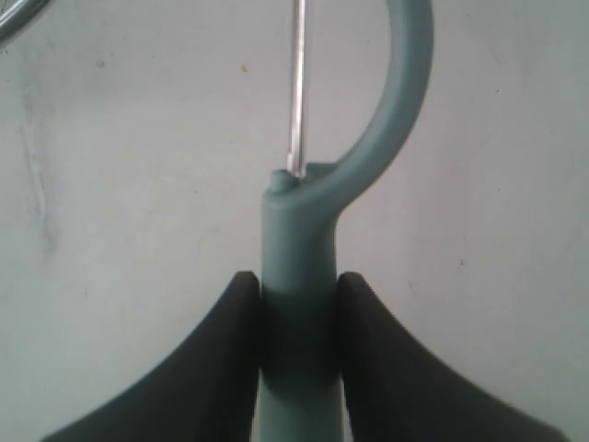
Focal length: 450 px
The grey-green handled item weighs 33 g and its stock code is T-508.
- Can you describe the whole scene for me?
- A grey-green handled object lies or is held upright in the frame, with a curved arm and a thin shiny rod extending from its upper end. My two dark, blurry fingers are on either side of the handle. Behind it is a pale grey surface with small specks and smudges, and part of a curved shiny item shows in the top left corner.
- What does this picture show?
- Two dark gripper fingers are on either side of a grey-green handle that has a curved arm and a thin metal rod at its top, above a pale, marked surface.
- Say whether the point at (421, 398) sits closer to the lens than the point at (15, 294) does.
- Yes.
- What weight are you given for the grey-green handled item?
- 33 g
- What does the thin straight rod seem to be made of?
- Shiny metal
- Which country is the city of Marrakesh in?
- Marrakesh is in Morocco.
